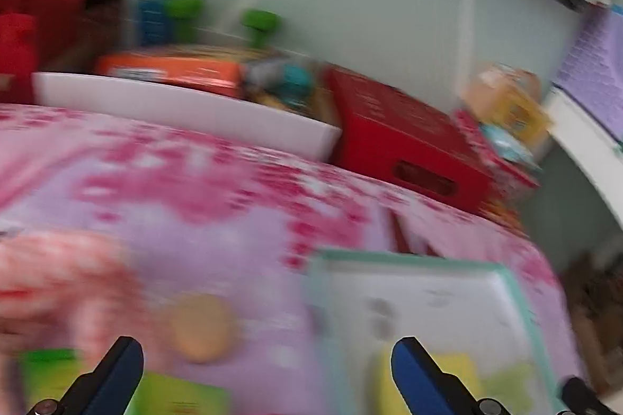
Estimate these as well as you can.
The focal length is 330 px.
the puff aperture needed: 51 mm
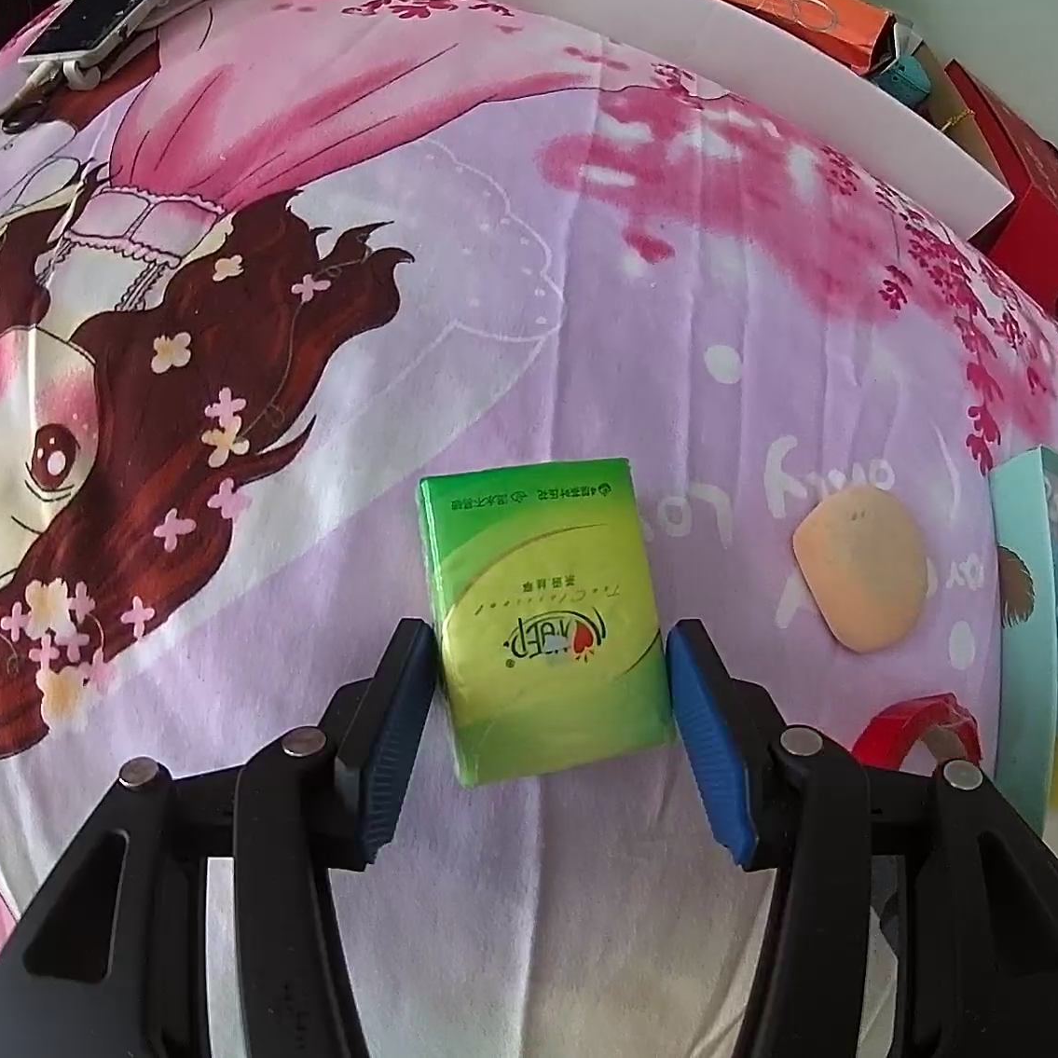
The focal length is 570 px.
the green tissue pack aperture needed: 45 mm
